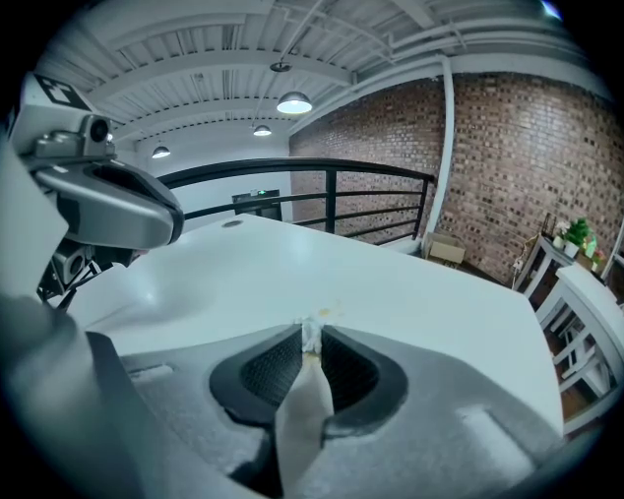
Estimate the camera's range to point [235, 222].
0.430 meters
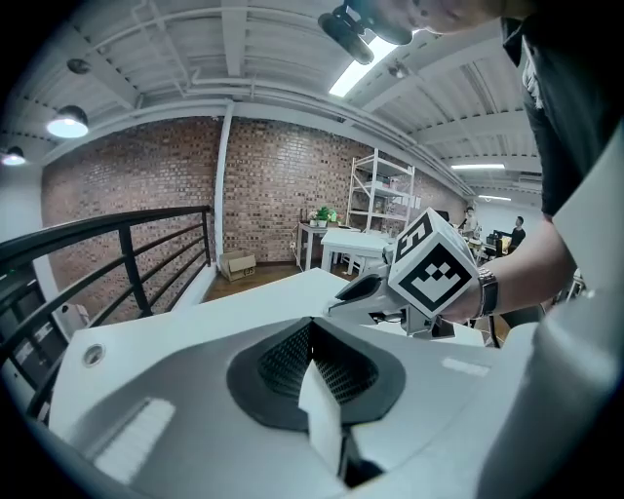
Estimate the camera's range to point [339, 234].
1.492 meters
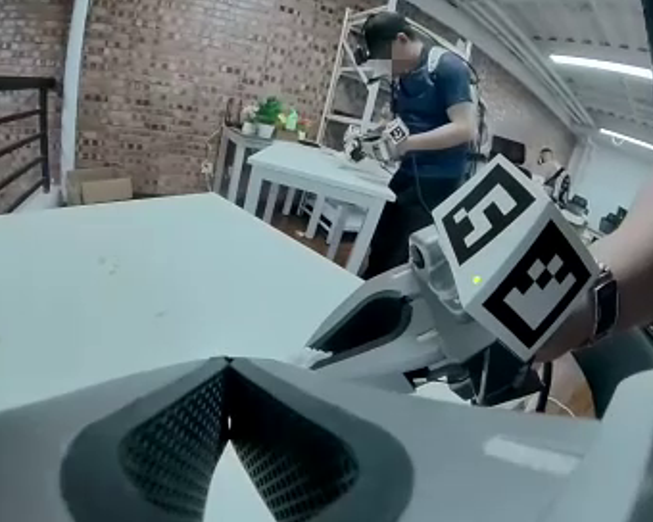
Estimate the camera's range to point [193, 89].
1.819 meters
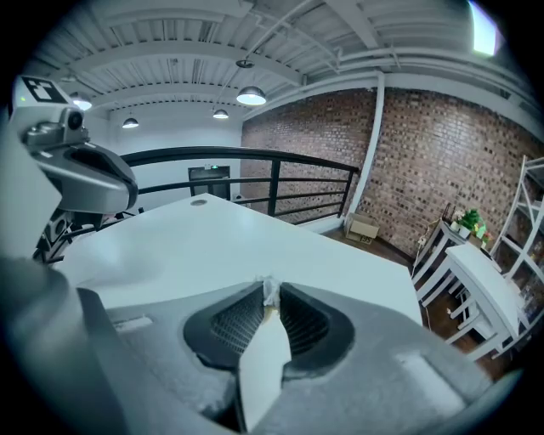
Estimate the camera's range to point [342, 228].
1.973 meters
